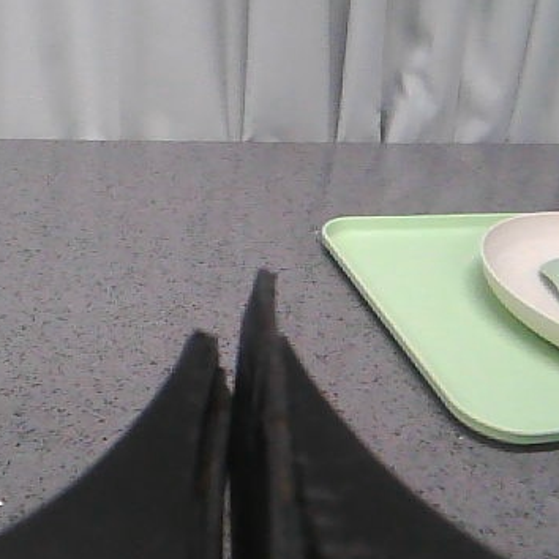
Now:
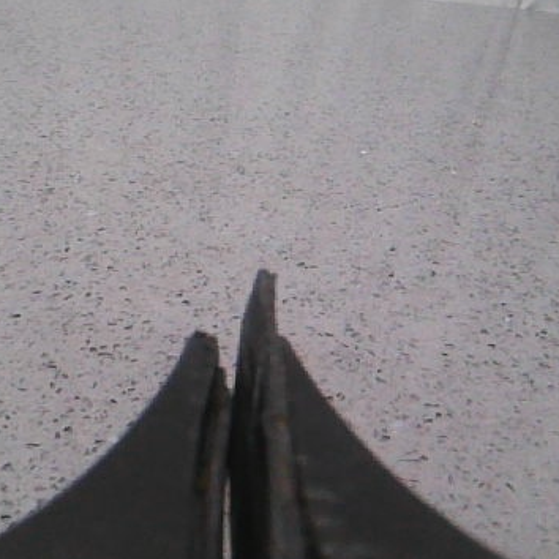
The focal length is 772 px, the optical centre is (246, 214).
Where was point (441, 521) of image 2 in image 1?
on the gripper
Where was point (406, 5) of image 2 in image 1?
[141, 150]
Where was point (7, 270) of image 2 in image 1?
out of view
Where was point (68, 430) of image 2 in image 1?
out of view
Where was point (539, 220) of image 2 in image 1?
hidden
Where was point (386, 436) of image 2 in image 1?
out of view
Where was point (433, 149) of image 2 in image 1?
[155, 346]
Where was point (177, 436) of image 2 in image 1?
on the gripper
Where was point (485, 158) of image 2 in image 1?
hidden
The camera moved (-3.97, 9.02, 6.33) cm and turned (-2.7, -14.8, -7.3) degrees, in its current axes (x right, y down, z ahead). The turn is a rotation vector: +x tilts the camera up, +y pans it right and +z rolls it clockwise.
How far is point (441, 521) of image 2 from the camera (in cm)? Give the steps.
Same point in image 1: it moves with the camera, so can't triangulate
Depth ≈ 7.1 cm
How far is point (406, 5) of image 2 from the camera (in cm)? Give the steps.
Same point in image 1: (141, 150)
Lens distortion: small
Without the rotation = (141, 150) rotated by (2.7, 14.8, 7.3) degrees = (352, 113)
Parallax in y = 113 − 5 = 108 px
Pixels from centre = 113 − 214 = -101 px
Depth = (focal length × move down − pixels from centre × move ahead) ÷ parallax = (772 × 9.02 − (-101) × 6.33) ÷ 108 = (6963.44 − (-639.33)) ÷ 108 = 7602.77 ÷ 108 = 70.4 cm
